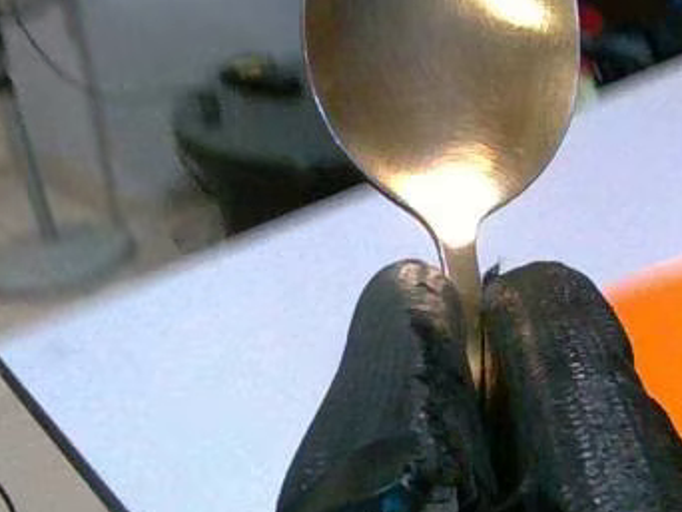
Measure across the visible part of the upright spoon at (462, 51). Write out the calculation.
Real size ≈ 4.1 cm
Edge pixels: (304, 51), (579, 51)
Apparent size = 579 - 304 = 275 px
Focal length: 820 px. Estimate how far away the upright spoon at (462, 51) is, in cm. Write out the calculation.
Depth = focal length × real size / apparent size = 820 × 4.1 / 275 = 12.2 cm
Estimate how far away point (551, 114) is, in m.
0.117
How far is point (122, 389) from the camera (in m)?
0.379
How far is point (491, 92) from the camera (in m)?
0.114
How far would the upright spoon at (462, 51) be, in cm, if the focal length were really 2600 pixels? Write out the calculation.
Depth = focal length × real size / apparent size = 2600 × 4.1 / 275 = 38.8 cm
